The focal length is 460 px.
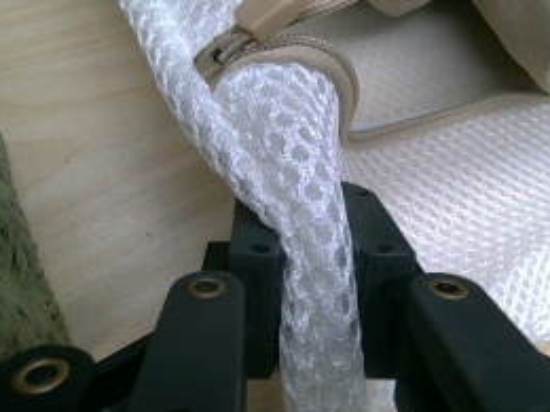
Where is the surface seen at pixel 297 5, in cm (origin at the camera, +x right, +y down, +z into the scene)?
(0.5, -4.1, 9.5)

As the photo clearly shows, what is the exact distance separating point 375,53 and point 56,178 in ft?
0.335

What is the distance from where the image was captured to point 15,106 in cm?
13.2

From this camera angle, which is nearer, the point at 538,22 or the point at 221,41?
the point at 221,41

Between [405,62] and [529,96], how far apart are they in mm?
44

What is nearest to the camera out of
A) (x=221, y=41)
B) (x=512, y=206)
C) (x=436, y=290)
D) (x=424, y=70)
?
(x=436, y=290)

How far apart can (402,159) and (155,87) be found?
0.076 m

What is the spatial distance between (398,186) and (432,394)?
0.215ft

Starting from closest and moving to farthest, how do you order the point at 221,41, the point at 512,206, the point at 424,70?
the point at 221,41 → the point at 512,206 → the point at 424,70

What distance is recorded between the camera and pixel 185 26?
103mm

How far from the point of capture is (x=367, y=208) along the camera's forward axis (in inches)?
3.79

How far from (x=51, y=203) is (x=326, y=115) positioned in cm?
7.7

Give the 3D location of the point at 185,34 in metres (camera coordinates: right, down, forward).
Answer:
(-0.020, -0.038, 0.102)

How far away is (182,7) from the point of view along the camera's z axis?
0.347 ft

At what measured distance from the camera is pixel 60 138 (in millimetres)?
129

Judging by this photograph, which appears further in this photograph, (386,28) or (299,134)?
(386,28)

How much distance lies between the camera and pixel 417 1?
0.131 metres

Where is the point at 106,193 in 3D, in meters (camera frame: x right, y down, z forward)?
(-0.046, -0.003, 0.125)

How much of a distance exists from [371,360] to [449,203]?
0.190ft

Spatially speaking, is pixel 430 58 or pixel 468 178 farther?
pixel 430 58

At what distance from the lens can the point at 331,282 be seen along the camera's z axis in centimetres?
8.0

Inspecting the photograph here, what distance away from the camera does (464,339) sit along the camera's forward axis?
62 mm

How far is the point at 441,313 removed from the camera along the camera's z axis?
67 mm
